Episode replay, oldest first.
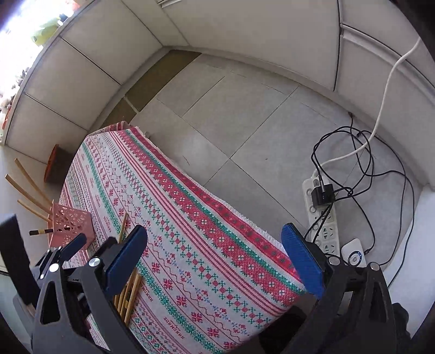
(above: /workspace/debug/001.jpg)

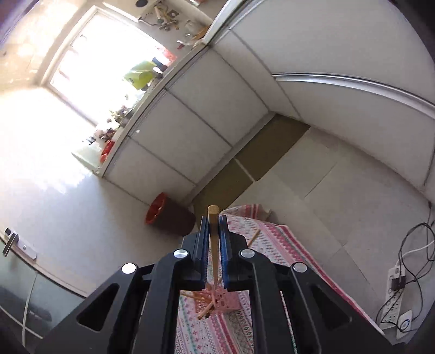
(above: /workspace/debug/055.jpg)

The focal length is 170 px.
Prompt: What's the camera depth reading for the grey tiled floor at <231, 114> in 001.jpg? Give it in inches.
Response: The camera is 21.4 inches from the grey tiled floor at <231, 114> in 001.jpg.

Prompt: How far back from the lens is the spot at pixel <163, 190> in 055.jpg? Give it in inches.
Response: I'd say 50.6 inches.

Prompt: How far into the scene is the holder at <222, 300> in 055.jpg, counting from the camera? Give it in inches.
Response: It's about 13.1 inches away.

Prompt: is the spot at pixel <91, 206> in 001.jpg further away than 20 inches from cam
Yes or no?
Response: no

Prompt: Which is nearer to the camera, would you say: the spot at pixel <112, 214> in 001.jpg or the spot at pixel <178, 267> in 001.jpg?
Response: Closer: the spot at pixel <178, 267> in 001.jpg

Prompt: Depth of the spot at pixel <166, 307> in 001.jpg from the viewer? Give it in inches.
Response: It's 6.7 inches away.

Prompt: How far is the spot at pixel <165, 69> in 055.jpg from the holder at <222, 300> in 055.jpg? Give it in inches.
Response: Approximately 66.1 inches.

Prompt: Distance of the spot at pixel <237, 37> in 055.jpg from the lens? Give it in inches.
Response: Depth: 21.4 inches.

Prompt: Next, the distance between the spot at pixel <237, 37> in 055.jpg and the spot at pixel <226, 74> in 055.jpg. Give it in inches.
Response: That's roughly 16.0 inches.

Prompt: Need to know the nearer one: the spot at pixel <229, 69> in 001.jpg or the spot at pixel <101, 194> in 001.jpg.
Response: The spot at pixel <101, 194> in 001.jpg sits closer.

